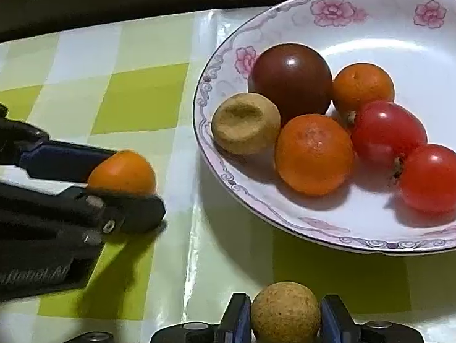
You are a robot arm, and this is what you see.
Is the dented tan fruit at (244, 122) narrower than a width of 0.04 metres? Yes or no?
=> Yes.
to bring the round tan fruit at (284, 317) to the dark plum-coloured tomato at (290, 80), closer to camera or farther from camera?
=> Farther.
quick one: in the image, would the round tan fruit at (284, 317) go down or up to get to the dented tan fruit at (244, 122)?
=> Up.
